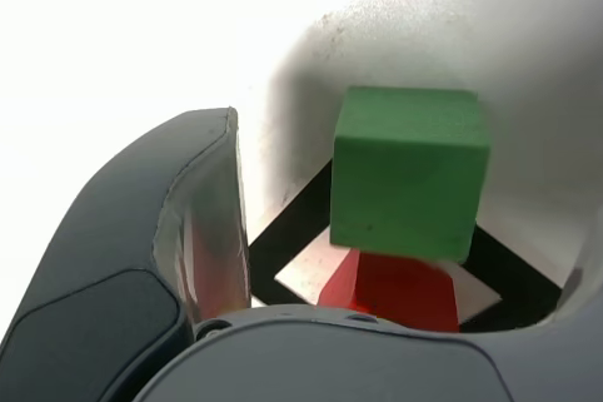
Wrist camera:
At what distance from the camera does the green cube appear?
That's 13.1 cm.
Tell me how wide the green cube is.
I'd say 4.0 cm.
